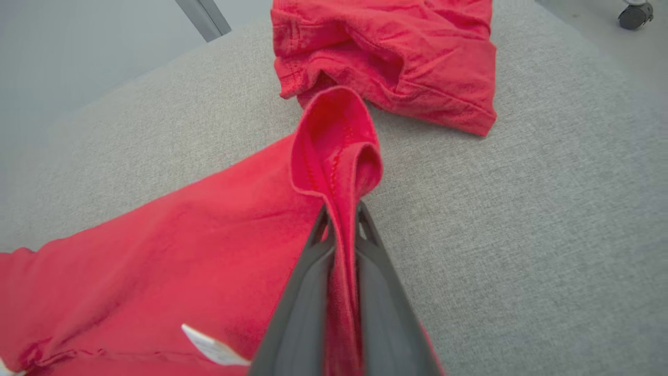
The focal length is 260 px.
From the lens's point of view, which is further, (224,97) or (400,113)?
(224,97)

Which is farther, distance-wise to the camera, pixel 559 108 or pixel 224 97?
pixel 224 97

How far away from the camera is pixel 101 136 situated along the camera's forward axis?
29.5 centimetres

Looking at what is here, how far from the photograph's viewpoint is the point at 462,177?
150 millimetres

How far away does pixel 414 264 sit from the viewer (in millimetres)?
140

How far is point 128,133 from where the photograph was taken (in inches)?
10.80

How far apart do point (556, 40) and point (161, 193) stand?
327mm

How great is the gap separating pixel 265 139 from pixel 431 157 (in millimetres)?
127

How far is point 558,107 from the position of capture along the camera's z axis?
151 mm

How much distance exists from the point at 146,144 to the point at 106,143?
77mm

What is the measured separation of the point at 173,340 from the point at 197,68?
0.945 ft

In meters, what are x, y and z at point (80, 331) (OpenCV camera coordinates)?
(-0.161, 0.092, 0.152)

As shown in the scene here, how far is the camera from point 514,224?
0.430 ft

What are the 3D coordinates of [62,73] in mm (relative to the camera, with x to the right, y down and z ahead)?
(-659, -274, 581)

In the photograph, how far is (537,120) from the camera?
0.151 metres

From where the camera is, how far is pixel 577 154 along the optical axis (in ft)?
0.444

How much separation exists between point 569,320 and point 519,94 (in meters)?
0.132

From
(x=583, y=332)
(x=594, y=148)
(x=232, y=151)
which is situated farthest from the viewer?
(x=232, y=151)

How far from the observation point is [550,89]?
0.520 feet

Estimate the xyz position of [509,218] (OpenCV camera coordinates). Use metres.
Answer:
(0.092, 0.017, 0.133)

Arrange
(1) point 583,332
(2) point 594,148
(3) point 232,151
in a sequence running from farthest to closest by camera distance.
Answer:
(3) point 232,151
(2) point 594,148
(1) point 583,332

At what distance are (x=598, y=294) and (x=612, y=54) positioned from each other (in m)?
0.159

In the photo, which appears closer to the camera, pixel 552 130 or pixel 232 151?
pixel 552 130
